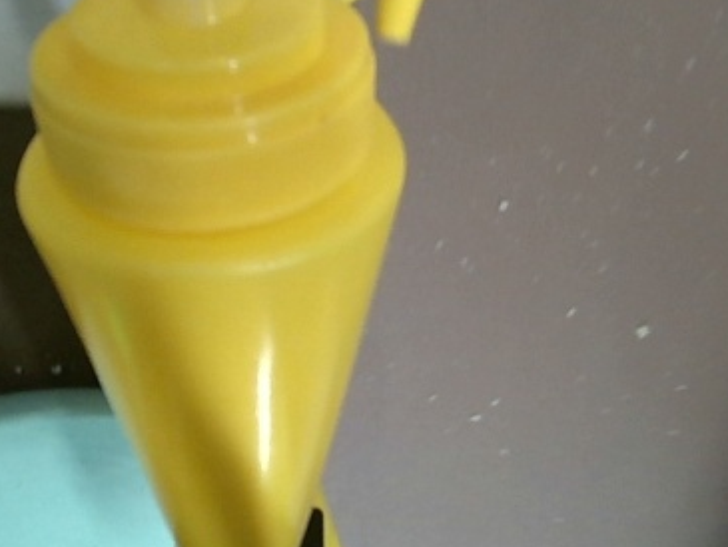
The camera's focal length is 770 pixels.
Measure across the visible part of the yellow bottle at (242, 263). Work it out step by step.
True size ≈ 5.1 cm
Endpoints: (20, 209), (369, 294)
Apparent size = sqrt((369 - 20)^2 + (294 - 209)^2) = 359 px
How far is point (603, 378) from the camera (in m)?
0.33
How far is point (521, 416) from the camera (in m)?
0.33
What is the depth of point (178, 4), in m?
0.10
